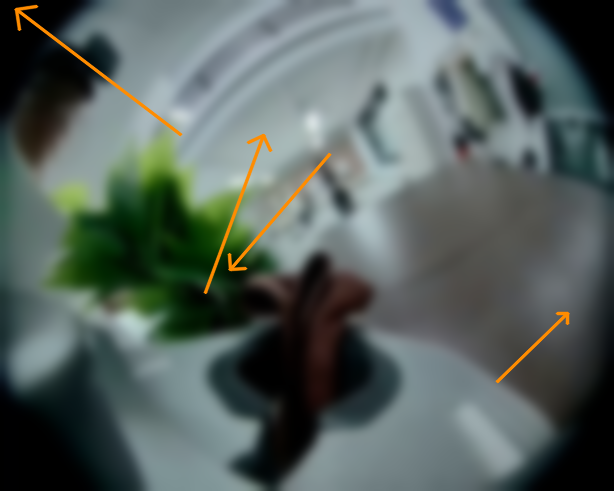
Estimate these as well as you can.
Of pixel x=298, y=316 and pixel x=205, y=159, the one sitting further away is pixel x=205, y=159.
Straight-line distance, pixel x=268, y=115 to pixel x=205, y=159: 5.2 ft.
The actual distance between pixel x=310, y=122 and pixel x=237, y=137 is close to 5.5 ft.
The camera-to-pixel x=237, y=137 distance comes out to 7.8 ft.
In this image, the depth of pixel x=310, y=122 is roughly 9.1 ft.
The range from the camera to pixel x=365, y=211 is 1.7 ft.
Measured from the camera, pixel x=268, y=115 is 7.3 ft away.
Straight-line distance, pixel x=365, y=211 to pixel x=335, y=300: 1.6 ft.
